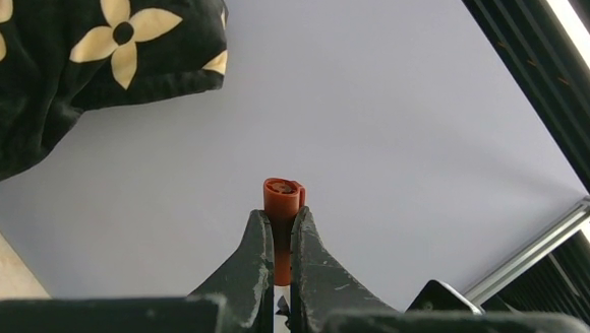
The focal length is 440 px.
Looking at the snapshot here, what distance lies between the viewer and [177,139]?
0.821m

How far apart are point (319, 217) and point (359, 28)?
0.371 metres

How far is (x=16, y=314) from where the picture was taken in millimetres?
33

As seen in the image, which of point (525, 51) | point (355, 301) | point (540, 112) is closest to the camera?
point (355, 301)

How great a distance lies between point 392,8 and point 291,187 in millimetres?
785

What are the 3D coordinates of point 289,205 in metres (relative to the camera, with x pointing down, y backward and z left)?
(0.012, -0.138, 0.002)

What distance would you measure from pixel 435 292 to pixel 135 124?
0.646 metres

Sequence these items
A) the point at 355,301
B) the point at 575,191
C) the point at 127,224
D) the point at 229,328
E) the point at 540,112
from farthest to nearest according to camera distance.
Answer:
the point at 540,112 > the point at 575,191 > the point at 127,224 > the point at 355,301 > the point at 229,328

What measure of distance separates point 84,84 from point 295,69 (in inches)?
14.76

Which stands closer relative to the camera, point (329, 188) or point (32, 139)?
point (32, 139)

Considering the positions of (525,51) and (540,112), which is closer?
(525,51)

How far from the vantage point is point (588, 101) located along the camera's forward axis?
241.3 cm

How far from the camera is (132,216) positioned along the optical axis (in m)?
0.823

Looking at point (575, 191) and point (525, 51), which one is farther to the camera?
point (525, 51)

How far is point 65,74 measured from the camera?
0.595 m

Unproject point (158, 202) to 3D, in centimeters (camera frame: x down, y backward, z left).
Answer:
(6.8, -82.7, 26.0)

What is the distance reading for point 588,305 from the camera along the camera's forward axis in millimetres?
3890

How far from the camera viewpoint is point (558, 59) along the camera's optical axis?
238.3 cm

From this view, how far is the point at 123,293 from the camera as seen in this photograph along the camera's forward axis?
83.2 centimetres

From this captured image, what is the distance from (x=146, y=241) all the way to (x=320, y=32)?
1.691 feet

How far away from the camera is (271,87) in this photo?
830mm

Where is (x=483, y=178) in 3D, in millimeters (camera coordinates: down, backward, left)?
(23, -885, -376)

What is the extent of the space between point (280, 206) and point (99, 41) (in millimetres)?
573
